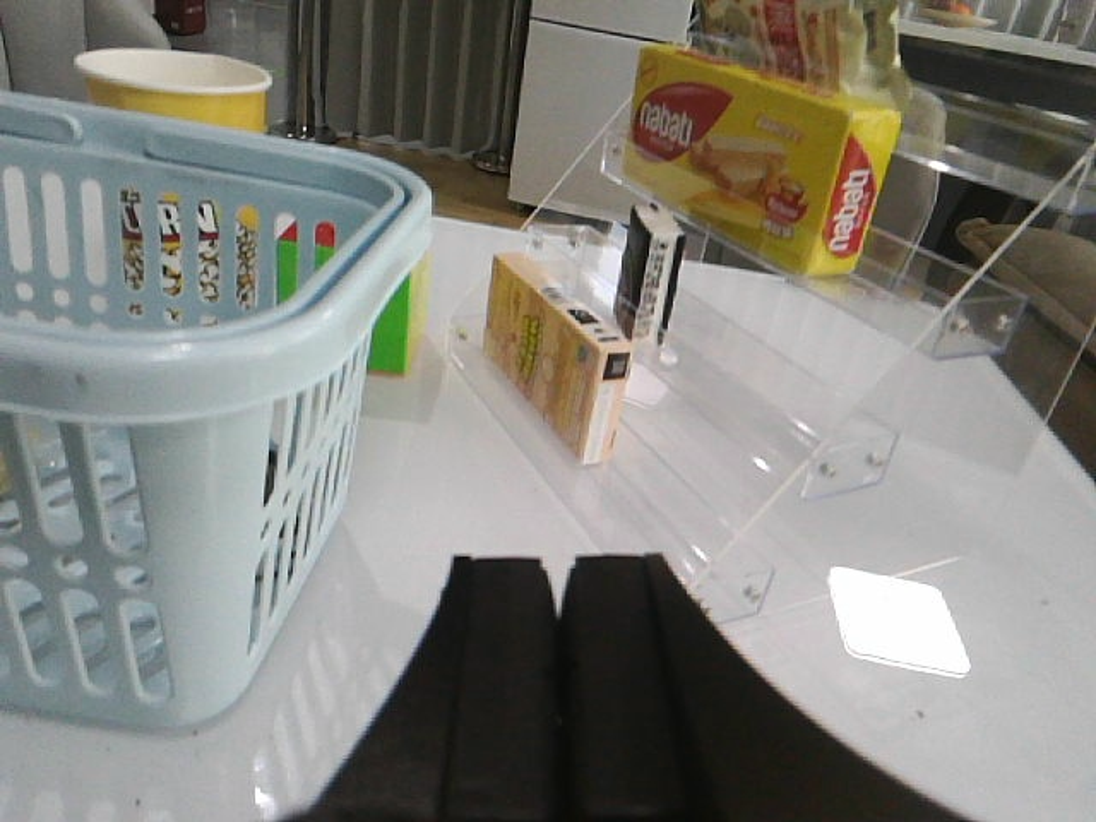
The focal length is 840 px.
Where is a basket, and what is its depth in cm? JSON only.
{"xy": [180, 384], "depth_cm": 21.4}
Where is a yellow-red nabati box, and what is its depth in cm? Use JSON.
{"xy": [778, 163], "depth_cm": 46.8}
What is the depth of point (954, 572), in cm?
49.1
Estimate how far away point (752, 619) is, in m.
0.431
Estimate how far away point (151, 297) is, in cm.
43.0
